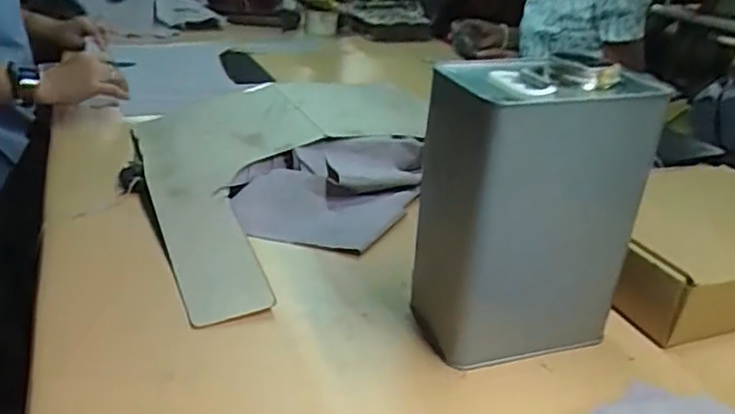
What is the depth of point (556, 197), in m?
0.459
